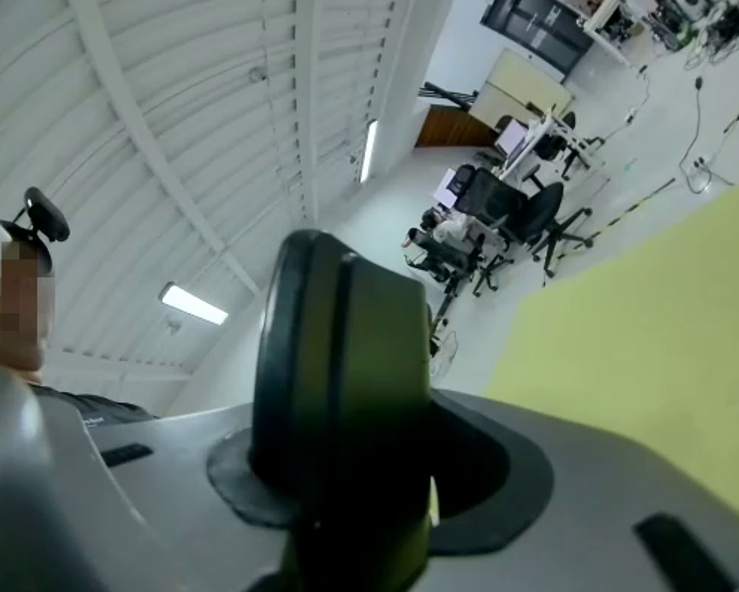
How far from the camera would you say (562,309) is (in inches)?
15.10

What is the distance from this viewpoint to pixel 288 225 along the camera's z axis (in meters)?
3.218

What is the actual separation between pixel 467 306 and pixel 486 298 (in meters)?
0.415

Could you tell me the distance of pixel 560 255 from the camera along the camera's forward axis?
4.627ft

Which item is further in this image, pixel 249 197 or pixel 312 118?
pixel 249 197

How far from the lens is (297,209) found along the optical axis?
3.127m

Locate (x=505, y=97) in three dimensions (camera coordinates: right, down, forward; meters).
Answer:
(2.738, -3.989, 3.146)

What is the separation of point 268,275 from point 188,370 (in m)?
1.931

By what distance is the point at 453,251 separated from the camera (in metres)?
2.289

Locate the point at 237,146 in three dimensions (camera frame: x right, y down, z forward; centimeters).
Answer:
(-115.5, -127.3, 156.9)

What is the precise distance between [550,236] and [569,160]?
1.302m

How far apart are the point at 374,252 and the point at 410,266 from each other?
63.0 centimetres

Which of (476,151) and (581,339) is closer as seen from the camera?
(581,339)

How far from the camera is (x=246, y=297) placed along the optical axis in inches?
127.83

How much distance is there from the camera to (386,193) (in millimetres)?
4149

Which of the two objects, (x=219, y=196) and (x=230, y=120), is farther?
(x=219, y=196)

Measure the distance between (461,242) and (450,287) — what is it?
138.7 centimetres

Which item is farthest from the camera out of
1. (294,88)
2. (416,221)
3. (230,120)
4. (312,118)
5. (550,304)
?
(416,221)

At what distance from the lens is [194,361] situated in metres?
2.827

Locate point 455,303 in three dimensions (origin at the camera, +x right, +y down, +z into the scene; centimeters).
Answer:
(128.8, 11.9, 325.5)

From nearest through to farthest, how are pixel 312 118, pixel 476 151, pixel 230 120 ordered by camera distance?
pixel 230 120 → pixel 312 118 → pixel 476 151

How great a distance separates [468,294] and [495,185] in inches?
65.64

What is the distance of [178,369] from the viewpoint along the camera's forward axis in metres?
2.580
